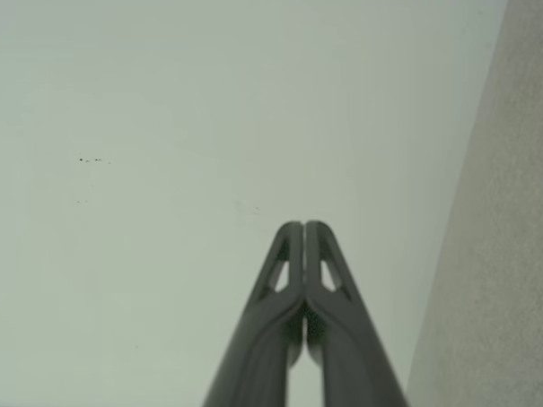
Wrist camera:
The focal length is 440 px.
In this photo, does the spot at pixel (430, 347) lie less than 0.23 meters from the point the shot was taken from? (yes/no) no
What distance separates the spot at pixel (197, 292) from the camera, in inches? about 31.5 inches
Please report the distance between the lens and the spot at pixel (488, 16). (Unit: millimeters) about 506 millimeters
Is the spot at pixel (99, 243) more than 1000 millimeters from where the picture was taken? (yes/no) no
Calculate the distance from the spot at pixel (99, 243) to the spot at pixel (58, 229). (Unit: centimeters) about 6.6 centimeters
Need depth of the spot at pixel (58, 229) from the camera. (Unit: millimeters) about 738 millimeters
